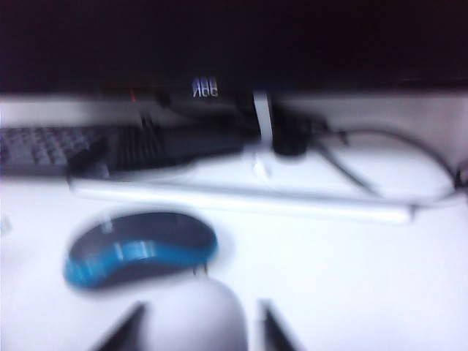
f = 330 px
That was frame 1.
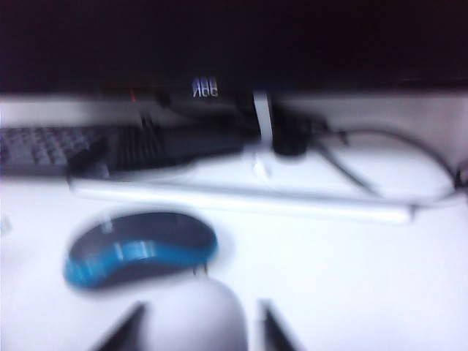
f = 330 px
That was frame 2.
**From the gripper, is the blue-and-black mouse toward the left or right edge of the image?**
left

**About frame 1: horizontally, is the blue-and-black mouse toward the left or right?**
left

